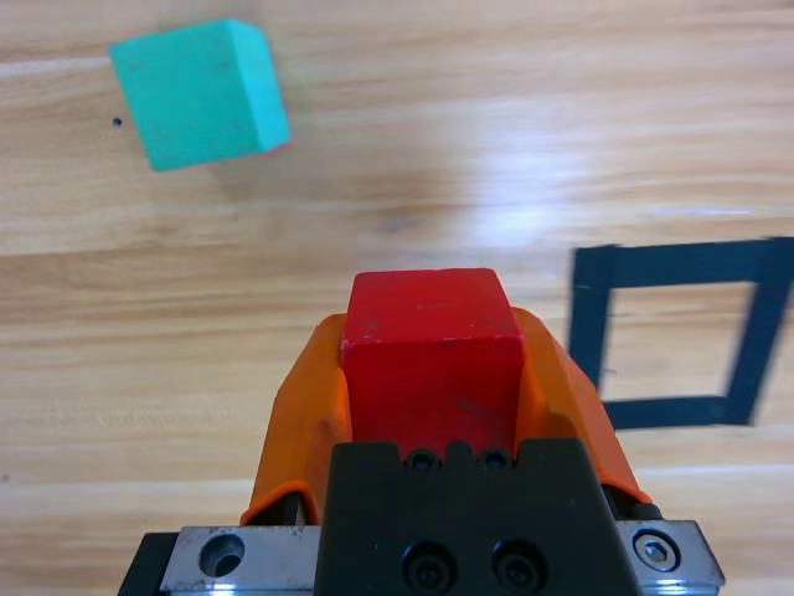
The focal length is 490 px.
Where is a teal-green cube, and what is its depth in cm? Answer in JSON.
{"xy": [200, 86], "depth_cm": 15.3}
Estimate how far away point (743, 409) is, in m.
0.25
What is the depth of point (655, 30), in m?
0.18
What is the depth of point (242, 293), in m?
0.23
